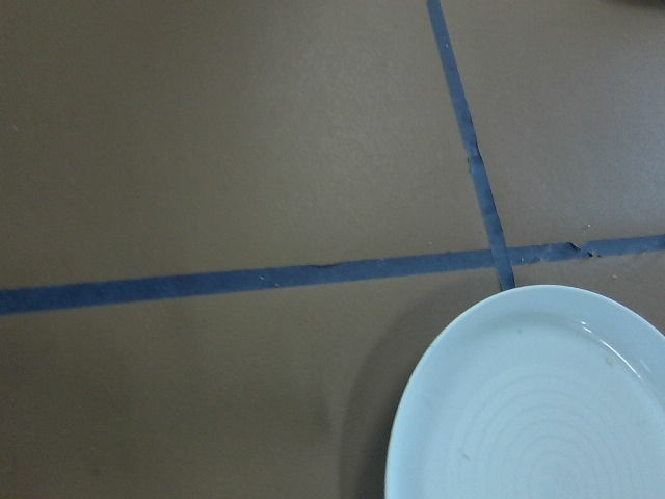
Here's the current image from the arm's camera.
1. From where this photo was taken, how far away is the point at (45, 311)? Answer in m.
The point at (45, 311) has a depth from the camera of 0.190 m.
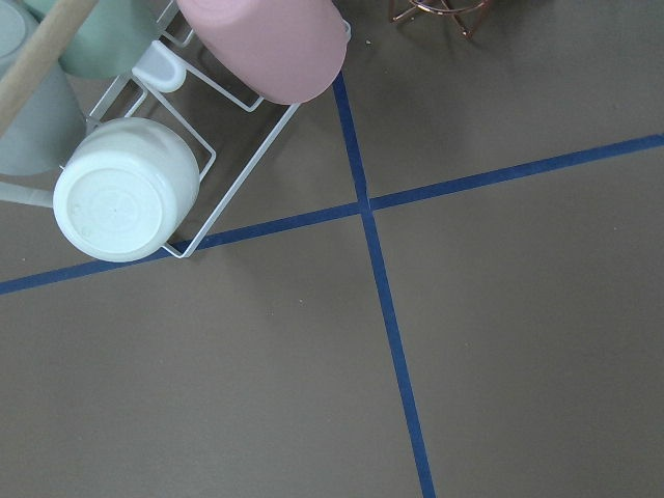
2. From where this photo was taken, how far away is the point at (40, 385)? Answer in m.
The point at (40, 385) has a depth from the camera of 0.406 m.
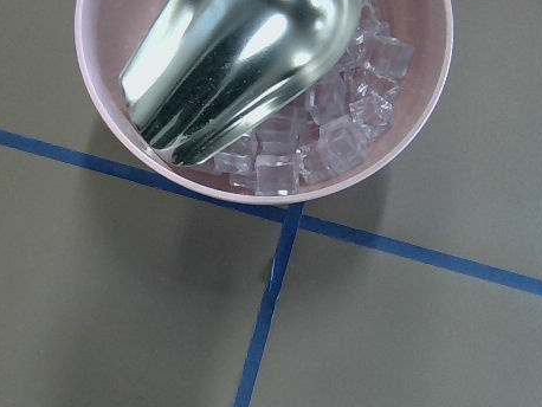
3. From where this photo was taken, how far away is the point at (505, 83)? Answer in m.
The point at (505, 83) has a depth from the camera of 0.402 m.
